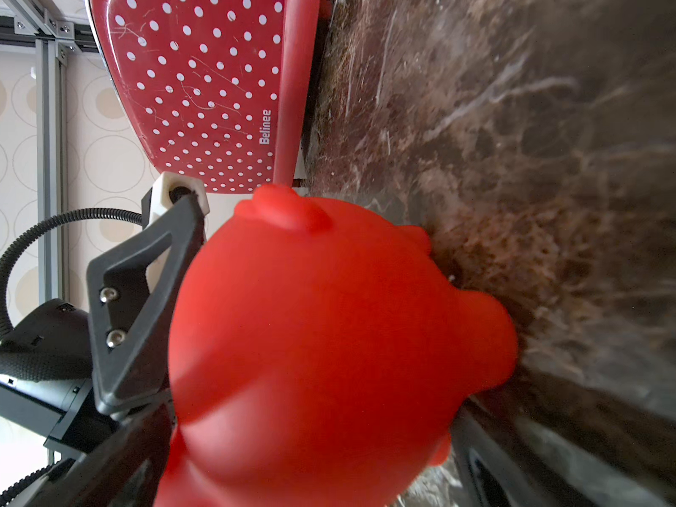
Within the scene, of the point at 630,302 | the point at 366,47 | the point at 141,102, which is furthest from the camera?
the point at 141,102

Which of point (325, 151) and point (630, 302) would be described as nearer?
point (630, 302)

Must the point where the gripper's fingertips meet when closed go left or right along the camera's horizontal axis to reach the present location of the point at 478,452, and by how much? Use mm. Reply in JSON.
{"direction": "right", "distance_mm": 48}

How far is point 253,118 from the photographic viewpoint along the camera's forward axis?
28.8 cm

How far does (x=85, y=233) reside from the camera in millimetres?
484

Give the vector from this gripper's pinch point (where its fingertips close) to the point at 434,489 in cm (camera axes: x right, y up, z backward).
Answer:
(5.3, -5.1, -4.1)

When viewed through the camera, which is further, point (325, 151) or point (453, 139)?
point (325, 151)

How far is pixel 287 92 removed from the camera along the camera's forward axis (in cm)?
26.8

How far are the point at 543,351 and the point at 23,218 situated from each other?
72.7cm

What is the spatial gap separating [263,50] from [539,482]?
0.956 feet

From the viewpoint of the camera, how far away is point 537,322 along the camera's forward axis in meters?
0.087

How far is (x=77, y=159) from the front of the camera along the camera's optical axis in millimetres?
484

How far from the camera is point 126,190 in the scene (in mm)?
510

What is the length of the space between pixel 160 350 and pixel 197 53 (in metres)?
0.233

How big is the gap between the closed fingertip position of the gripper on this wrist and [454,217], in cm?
8.6

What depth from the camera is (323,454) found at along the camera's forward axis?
2.95 inches

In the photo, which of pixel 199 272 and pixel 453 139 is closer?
pixel 199 272

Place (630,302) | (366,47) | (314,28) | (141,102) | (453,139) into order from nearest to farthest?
(630,302) < (453,139) < (366,47) < (314,28) < (141,102)

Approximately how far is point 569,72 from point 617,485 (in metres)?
0.091

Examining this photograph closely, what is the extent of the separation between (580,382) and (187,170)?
0.376 m

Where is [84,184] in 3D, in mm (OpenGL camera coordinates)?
(-477, 121, -487)

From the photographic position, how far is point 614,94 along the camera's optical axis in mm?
68

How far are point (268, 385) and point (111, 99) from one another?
680 mm

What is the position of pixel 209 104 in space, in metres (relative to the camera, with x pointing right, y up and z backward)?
(-0.126, 0.136, -0.265)

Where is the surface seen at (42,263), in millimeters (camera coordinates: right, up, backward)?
(-509, -17, -438)

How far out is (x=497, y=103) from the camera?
3.72 inches

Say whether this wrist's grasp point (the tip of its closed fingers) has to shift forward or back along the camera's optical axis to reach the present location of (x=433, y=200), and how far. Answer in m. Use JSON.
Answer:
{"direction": "forward", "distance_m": 0.032}
